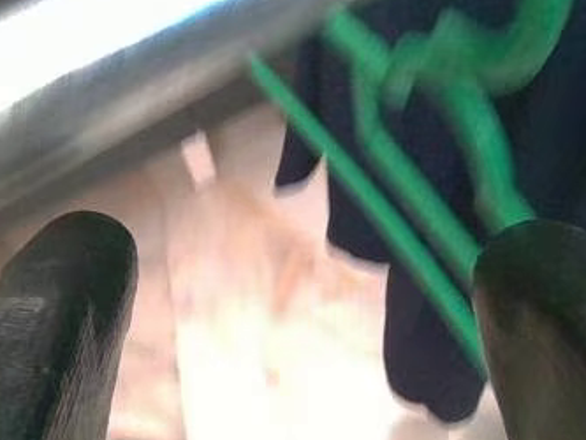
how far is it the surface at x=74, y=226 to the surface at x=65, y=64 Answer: 23 mm
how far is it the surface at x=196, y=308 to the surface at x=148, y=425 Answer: 168 mm
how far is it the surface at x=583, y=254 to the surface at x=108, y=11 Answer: 64 mm
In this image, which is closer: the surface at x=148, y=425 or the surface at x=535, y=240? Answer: The surface at x=535, y=240
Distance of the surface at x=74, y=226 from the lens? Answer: 94 mm
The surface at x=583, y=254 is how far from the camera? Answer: 86 mm
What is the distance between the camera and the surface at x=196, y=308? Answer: 974 mm
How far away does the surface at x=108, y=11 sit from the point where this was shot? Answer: 85 mm
